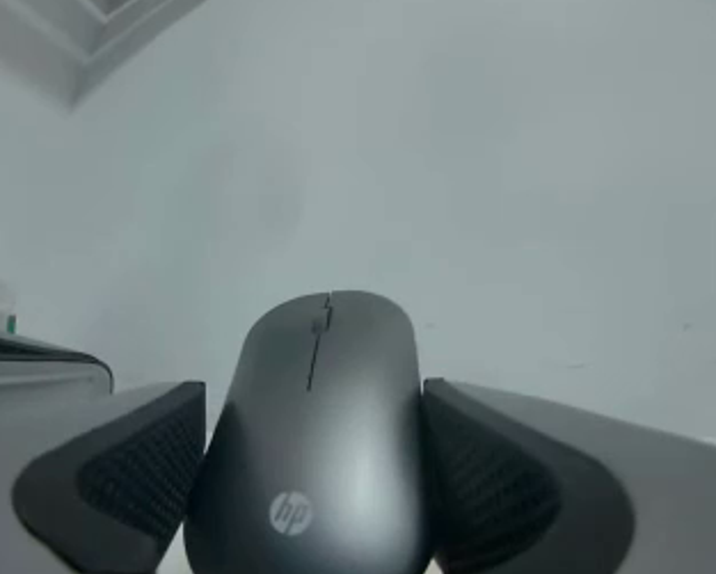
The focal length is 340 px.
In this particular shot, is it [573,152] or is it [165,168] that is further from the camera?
[165,168]

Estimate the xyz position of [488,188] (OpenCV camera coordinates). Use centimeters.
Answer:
(25.5, -18.1, 63.9)

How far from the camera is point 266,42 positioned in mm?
684

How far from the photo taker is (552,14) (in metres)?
0.630

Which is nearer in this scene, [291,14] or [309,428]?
[309,428]

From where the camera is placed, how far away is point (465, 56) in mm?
646

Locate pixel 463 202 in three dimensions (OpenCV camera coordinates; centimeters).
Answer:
(20.4, -15.6, 64.3)

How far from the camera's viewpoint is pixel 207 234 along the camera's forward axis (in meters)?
0.680

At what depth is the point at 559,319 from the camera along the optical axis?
2.047 feet

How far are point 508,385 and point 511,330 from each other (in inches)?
3.90

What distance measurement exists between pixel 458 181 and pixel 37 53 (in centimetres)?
114.8

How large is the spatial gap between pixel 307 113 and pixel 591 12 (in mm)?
766

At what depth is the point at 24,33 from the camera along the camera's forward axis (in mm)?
494

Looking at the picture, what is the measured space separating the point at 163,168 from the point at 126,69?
38.6 centimetres

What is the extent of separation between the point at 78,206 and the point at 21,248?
211 millimetres

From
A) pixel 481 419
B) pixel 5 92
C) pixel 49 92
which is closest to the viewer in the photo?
pixel 481 419

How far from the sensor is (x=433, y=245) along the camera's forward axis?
64.5 cm

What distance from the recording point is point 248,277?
0.670 metres

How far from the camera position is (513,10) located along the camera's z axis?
2.091 ft

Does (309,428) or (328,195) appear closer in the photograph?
(309,428)

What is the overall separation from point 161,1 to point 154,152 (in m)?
0.554

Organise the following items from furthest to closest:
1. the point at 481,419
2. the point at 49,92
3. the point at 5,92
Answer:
the point at 49,92 → the point at 5,92 → the point at 481,419

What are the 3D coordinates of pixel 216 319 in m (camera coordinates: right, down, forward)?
(-0.285, 0.072, 0.673)
